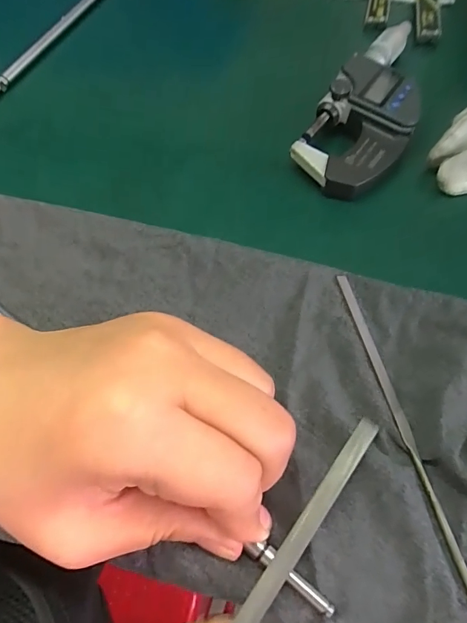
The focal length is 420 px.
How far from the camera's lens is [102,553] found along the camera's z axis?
12.7 centimetres

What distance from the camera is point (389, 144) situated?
233 millimetres

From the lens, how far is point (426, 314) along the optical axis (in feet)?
0.606

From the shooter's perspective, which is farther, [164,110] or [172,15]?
[164,110]

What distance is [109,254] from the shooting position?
0.679 ft

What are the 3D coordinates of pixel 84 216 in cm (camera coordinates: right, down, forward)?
(-7.7, -4.9, 21.9)

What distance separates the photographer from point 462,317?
179 millimetres

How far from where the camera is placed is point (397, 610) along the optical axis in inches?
5.32

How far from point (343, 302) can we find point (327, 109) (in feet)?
0.418

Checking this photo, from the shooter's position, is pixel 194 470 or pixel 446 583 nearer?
pixel 194 470

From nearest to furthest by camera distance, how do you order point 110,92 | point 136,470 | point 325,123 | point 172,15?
point 136,470 → point 325,123 → point 172,15 → point 110,92

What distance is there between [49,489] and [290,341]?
0.347 feet

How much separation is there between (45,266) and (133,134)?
0.435m

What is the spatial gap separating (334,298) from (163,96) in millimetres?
433

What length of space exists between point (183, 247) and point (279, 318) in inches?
2.32

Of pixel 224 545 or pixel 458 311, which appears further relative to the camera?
pixel 458 311

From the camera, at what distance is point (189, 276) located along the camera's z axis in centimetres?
19.9

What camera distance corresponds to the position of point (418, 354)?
0.583ft

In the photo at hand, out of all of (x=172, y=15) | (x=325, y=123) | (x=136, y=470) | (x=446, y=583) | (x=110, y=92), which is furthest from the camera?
(x=110, y=92)

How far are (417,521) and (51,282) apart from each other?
0.182 m

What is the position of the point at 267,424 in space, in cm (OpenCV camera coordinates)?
(0.9, 3.2, 11.9)

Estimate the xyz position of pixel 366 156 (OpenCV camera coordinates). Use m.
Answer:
(0.073, -0.085, 0.229)

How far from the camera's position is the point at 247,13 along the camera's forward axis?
373 mm
